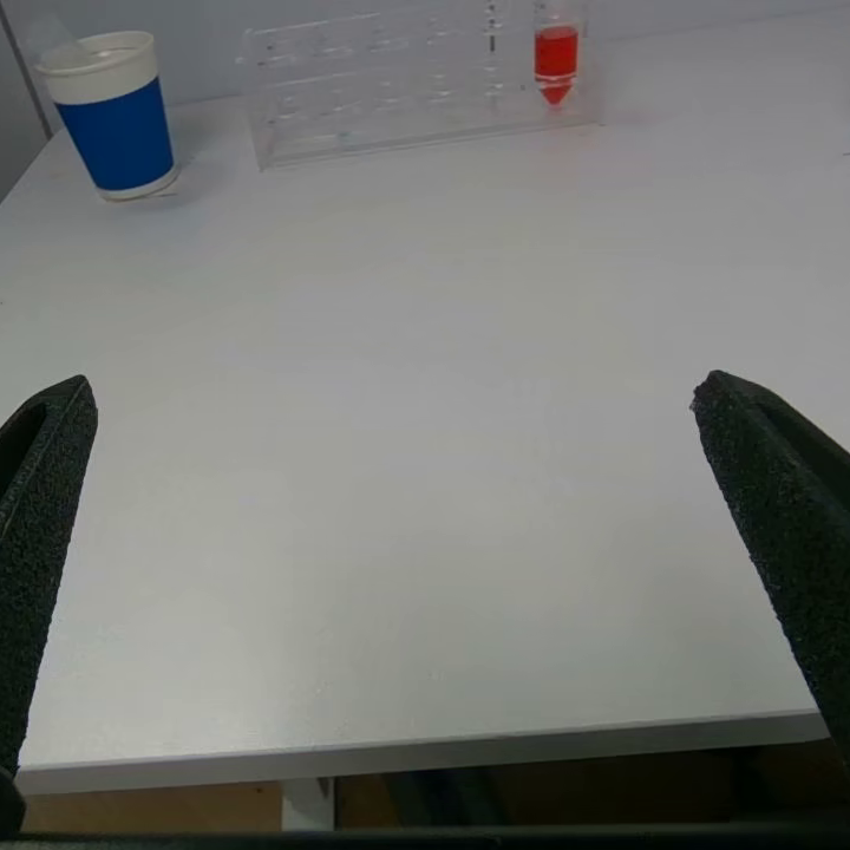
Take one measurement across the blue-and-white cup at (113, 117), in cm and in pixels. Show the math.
Real size ≈ 6.6 cm
Opposite edges: (74, 137), (160, 94)
Apparent size = √((160 − 74)² + (137 − 94)²) = 96 px
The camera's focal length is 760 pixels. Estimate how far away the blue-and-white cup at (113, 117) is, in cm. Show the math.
Distance = focal length × real size ÷ apparent size = 760 × 6.6 ÷ 96 = 52.2 cm
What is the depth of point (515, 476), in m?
0.295
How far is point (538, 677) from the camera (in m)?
0.232
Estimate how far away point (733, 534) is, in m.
0.259
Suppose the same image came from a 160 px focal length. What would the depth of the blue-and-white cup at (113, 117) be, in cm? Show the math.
Distance = focal length × real size ÷ apparent size = 160 × 6.6 ÷ 96 = 11.0 cm
